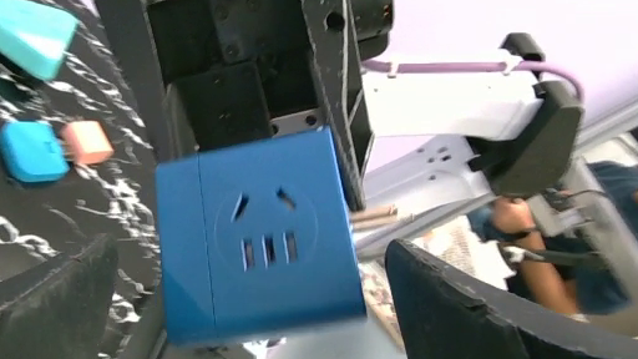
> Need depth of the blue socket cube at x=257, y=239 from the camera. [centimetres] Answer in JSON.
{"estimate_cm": 13.4}
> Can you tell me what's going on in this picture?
A blue cube with socket-like slots is in front of some black and white robotic hardware, with a black-and-white marbled surface and a few colorful blocks to the left and a person's arm in the background.
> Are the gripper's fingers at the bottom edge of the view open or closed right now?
The gripper is open.
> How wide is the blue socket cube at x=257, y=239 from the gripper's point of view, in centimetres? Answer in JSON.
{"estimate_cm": 5.3}
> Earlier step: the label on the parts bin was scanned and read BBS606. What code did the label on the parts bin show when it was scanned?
BBS606
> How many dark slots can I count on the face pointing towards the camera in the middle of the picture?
Five slots
